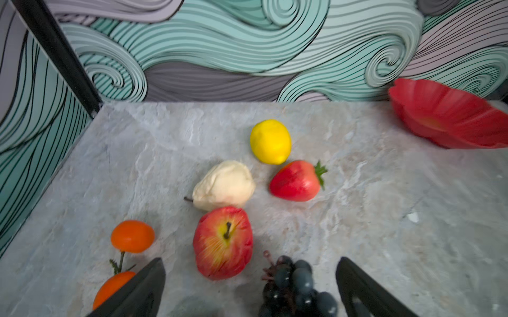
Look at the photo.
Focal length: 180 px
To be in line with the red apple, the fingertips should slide 1.1 inches to the left.
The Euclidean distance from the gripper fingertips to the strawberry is 6.8 inches.
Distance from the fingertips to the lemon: 8.2 inches.
